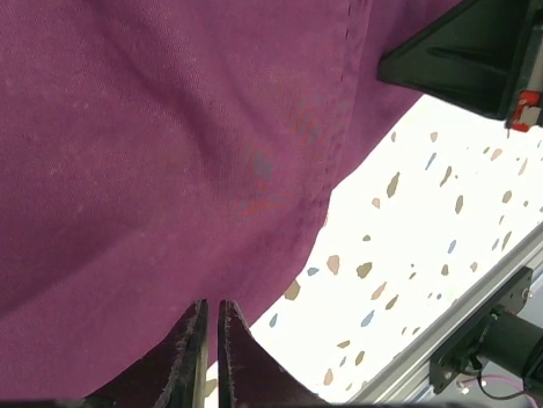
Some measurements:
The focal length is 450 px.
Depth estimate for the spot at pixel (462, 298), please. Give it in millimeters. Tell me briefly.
Roughly 509 mm from the viewpoint.

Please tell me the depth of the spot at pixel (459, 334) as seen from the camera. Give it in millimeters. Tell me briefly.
About 522 mm.

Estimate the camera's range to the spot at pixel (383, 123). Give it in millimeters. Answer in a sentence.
It's roughly 290 mm from the lens.

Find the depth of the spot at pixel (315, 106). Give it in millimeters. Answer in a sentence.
It's about 195 mm away.

